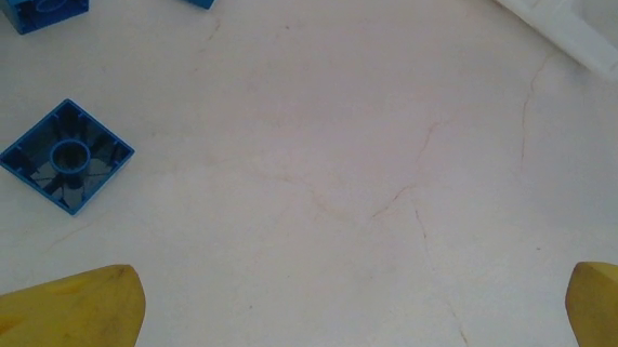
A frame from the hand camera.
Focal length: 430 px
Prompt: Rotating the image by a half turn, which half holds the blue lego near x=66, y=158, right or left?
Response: Right.

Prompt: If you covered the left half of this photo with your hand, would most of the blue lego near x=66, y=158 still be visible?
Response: No.

